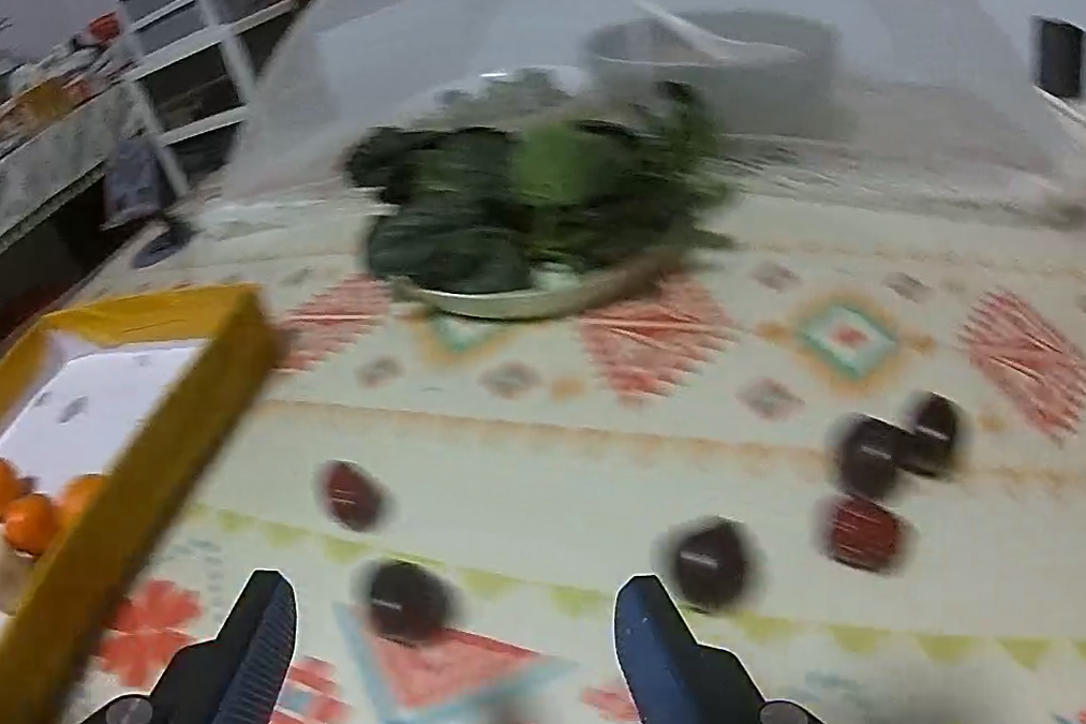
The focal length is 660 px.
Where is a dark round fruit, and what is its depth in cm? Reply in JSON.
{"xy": [405, 595], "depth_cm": 20.1}
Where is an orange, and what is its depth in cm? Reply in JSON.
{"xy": [30, 523], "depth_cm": 27.5}
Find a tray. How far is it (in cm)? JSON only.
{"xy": [214, 344], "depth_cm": 31.4}
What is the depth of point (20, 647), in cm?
20.6
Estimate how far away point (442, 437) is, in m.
0.279
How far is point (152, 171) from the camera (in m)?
0.526
